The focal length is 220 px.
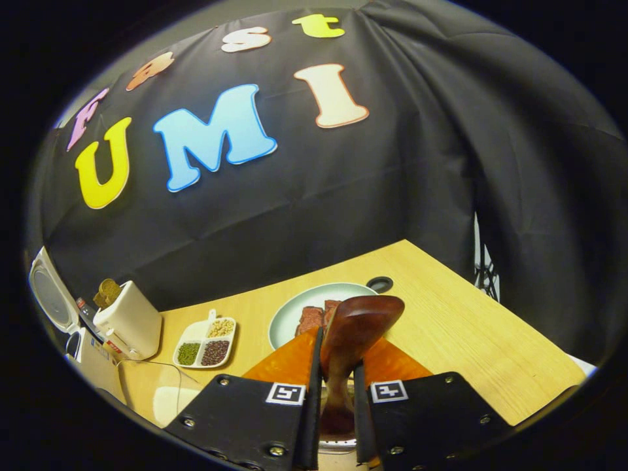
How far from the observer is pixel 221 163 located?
1.712 ft

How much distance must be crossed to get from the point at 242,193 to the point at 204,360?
18.43 inches

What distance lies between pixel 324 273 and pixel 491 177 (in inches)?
22.33

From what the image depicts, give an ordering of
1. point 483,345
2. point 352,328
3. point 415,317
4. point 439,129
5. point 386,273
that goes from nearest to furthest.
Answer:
1. point 352,328
2. point 483,345
3. point 415,317
4. point 386,273
5. point 439,129

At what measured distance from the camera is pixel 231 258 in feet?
1.91

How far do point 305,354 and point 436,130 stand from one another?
2.366ft

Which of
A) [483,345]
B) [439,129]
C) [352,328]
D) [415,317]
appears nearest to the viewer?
[352,328]

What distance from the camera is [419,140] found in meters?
0.53

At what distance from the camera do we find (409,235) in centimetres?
61.5

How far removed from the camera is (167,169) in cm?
48.7

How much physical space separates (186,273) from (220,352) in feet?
1.20

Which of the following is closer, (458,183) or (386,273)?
(386,273)

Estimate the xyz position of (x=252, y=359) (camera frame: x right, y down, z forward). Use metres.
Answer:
(-0.107, 0.228, 0.279)

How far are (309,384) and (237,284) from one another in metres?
0.59

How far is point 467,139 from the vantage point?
44.1 centimetres

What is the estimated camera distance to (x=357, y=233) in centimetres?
60.4

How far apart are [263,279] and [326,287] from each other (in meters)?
0.28

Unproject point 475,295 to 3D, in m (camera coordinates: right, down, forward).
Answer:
(0.262, 0.111, 0.257)

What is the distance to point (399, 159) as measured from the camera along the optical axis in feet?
1.82

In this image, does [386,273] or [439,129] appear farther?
[439,129]

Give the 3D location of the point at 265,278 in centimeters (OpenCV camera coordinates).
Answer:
(-14.7, 14.5, 61.2)

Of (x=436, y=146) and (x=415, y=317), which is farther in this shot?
(x=436, y=146)

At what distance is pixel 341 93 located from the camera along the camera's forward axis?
1.672ft
